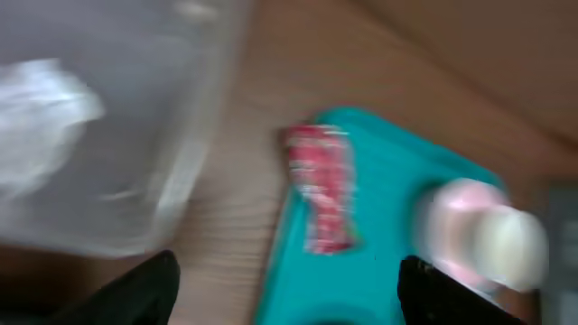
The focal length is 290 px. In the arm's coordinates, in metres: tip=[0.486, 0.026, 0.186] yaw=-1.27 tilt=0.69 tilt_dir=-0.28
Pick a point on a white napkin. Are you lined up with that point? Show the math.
White napkin: pixel (41, 127)
Spot straight below the gripper: (201, 219)
Offset right in the image ≈ -0.123 m
Offset up in the image ≈ 0.072 m
Image right, in the arm's axes = (cos(yaw), sin(yaw)) = (cos(-1.27), sin(-1.27)) = (0.296, -0.955)
Image up, in the arm's axes = (-sin(yaw), cos(yaw)) = (0.955, 0.296)
Move = offset right * image right + offset up * image up = -0.123 * (0.296, -0.955) + 0.072 * (0.955, 0.296) = (0.032, 0.139) m
Target = tip + move = (0.486, 0.026) + (0.032, 0.139) = (0.518, 0.165) m
Distance to move = sqrt(0.032^2 + 0.139^2) = 0.143 m
Lined up (within 0.02 m)? 0.143 >= 0.02, so no
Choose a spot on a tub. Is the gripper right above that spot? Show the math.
Tub: pixel (154, 181)
Spot straight below the gripper: (201, 219)
Offset right in the image ≈ -0.040 m
Offset up in the image ≈ 0.032 m
Image right, in the arm's axes = (cos(yaw), sin(yaw)) = (cos(-1.27), sin(-1.27)) = (0.296, -0.955)
Image up, in the arm's axes = (-sin(yaw), cos(yaw)) = (0.955, 0.296)
Move = offset right * image right + offset up * image up = -0.040 * (0.296, -0.955) + 0.032 * (0.955, 0.296) = (0.019, 0.048) m
Target = tip + move = (0.486, 0.026) + (0.019, 0.048) = (0.505, 0.074) m
Distance to move = sqrt(0.019^2 + 0.048^2) = 0.052 m
Lined up (within 0.02 m)? 0.052 >= 0.02, so no
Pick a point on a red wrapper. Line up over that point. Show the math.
Red wrapper: pixel (321, 184)
Spot straight below the gripper: (201, 219)
Offset right in the image ≈ 0.110 m
Offset up in the image ≈ 0.034 m
Image right, in the arm's axes = (cos(yaw), sin(yaw)) = (cos(-1.27), sin(-1.27)) = (0.296, -0.955)
Image up, in the arm's axes = (-sin(yaw), cos(yaw)) = (0.955, 0.296)
Move = offset right * image right + offset up * image up = 0.110 * (0.296, -0.955) + 0.034 * (0.955, 0.296) = (0.065, -0.095) m
Target = tip + move = (0.486, 0.026) + (0.065, -0.095) = (0.551, -0.069) m
Distance to move = sqrt(0.065^2 + (-0.095)^2) = 0.115 m
Lined up before the move (within 0.02 m)? 0.115 >= 0.02, so no
